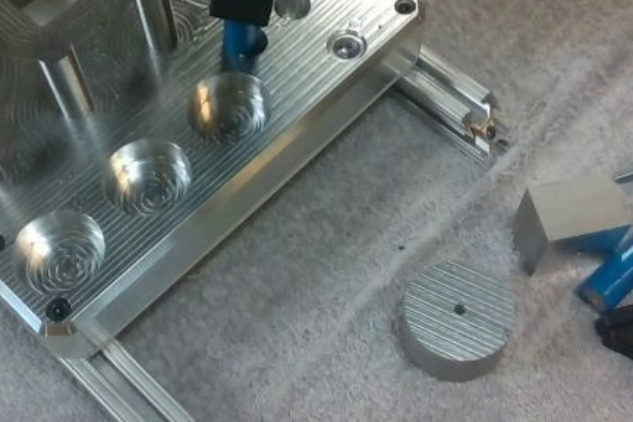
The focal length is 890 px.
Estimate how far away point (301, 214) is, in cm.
45.8
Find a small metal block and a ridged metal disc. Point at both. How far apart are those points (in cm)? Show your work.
Small metal block: at (578, 216), depth ≈ 40.9 cm
Ridged metal disc: at (457, 311), depth ≈ 40.1 cm
Gap across the image ≈ 7.1 cm
Depth gap = 40.9 - 40.1 = 0.8 cm
Total distance = sqrt(gap across the image^2 + depth gap^2) = sqrt(7.1^2 + 0.8^2) = 7.1 cm
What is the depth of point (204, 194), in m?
0.401
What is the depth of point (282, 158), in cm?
42.4
